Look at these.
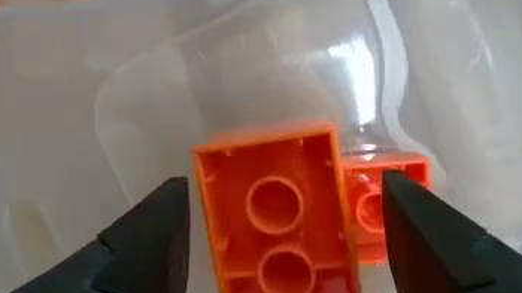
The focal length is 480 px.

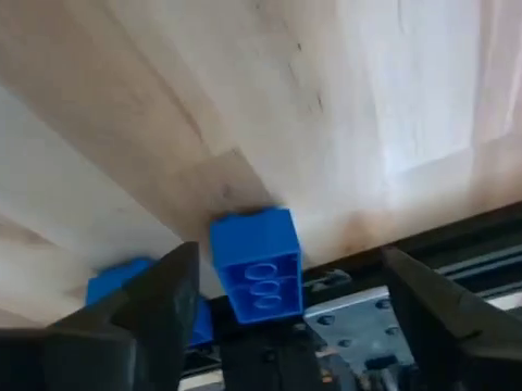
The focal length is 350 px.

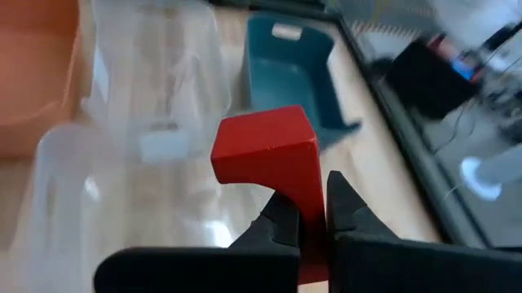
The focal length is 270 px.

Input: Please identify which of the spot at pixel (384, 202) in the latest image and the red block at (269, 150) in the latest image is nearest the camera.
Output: the red block at (269, 150) in the latest image
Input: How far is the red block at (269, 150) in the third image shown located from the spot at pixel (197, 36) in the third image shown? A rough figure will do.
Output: 42 centimeters
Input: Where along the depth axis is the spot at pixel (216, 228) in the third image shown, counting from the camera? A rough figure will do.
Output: 29 centimeters
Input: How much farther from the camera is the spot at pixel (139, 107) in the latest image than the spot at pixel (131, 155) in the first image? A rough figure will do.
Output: 16 centimeters
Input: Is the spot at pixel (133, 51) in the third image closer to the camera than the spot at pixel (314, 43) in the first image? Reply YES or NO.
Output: NO
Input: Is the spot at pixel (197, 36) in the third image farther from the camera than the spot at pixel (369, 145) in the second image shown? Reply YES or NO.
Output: YES
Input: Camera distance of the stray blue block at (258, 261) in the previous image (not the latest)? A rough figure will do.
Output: 13 centimeters
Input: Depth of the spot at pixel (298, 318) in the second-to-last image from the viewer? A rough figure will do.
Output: 18 centimeters
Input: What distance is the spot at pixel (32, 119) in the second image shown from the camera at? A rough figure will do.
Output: 9 centimeters
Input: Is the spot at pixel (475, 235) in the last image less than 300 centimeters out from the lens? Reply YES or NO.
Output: YES
